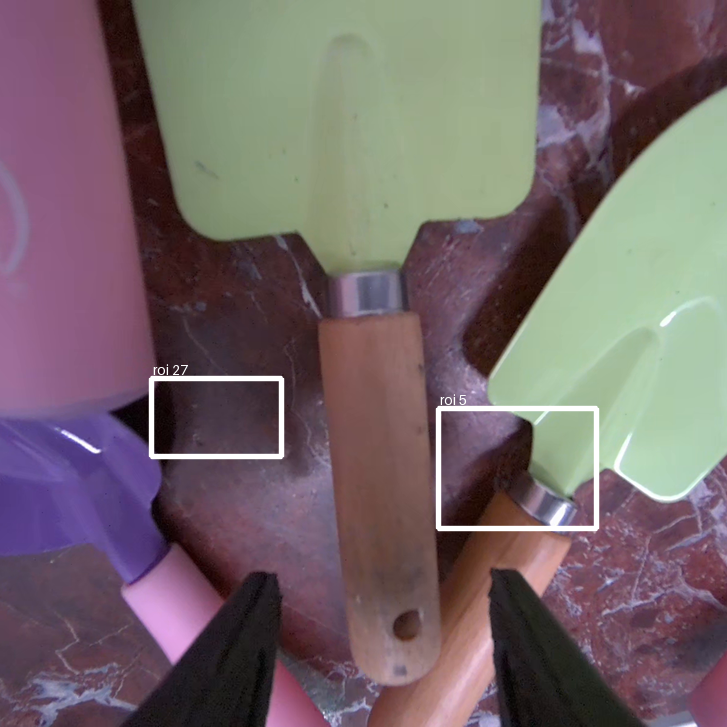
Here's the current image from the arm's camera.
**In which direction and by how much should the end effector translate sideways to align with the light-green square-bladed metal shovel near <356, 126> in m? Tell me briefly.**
About 0.005 metres left.

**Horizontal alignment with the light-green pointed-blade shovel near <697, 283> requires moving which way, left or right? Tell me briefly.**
From what I can see, right.

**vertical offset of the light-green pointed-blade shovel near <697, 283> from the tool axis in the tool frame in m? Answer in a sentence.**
I'd say 0.059 metres up.

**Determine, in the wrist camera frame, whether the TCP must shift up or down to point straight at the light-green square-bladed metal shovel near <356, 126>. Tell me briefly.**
Looks like up.

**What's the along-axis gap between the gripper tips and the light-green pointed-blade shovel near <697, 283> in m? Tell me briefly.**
0.033 metres.

